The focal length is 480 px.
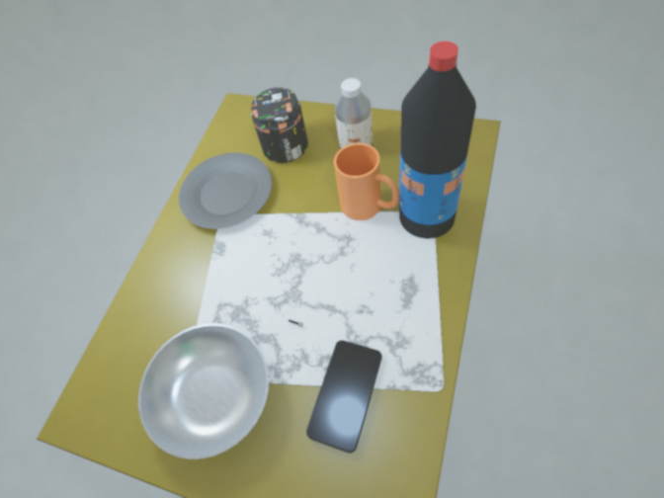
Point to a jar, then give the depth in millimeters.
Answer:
(280,124), 811 millimeters

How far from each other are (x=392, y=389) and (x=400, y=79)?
6.029ft

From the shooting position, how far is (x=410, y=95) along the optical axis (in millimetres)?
585

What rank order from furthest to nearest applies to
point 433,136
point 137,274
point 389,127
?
point 389,127
point 137,274
point 433,136

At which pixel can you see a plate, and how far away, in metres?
(224, 191), 0.865 metres

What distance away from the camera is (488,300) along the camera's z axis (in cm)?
161.8

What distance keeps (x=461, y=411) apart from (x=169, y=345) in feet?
3.39

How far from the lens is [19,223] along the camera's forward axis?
6.618 feet

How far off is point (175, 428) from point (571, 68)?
7.107 ft

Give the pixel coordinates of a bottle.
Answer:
[353,115]

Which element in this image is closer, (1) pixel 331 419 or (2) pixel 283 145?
(1) pixel 331 419

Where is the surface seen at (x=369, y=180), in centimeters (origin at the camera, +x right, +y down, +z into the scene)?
(5.4, -10.2, 72.2)

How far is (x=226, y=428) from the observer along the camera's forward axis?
0.64 meters

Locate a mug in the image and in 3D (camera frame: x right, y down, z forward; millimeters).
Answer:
(363,188), at (46, -91, 733)

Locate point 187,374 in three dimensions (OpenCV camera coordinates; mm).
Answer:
(-211, 183, 691)

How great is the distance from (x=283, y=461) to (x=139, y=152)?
1.88 m

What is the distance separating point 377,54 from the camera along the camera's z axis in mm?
2320

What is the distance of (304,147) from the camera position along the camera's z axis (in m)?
0.89

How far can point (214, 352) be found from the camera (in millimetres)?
700

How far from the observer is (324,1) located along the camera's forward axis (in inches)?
102.34

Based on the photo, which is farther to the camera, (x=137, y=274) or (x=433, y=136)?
(x=137, y=274)
